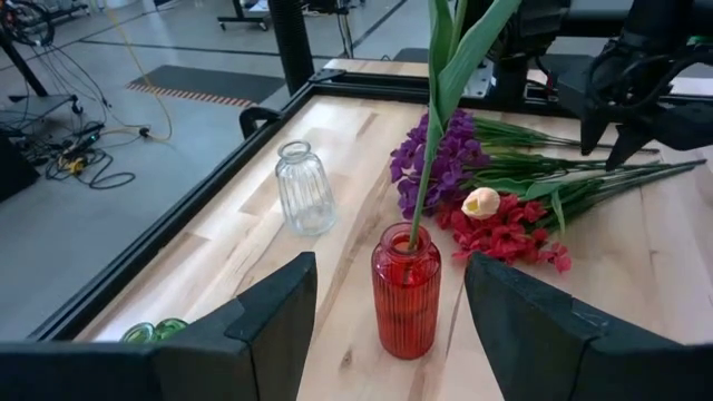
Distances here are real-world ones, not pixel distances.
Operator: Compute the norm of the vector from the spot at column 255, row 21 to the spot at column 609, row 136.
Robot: Approximately 427.3 centimetres.
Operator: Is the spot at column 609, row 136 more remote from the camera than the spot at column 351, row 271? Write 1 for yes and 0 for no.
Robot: 1
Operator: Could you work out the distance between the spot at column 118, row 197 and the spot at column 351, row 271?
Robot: Approximately 204.9 centimetres.
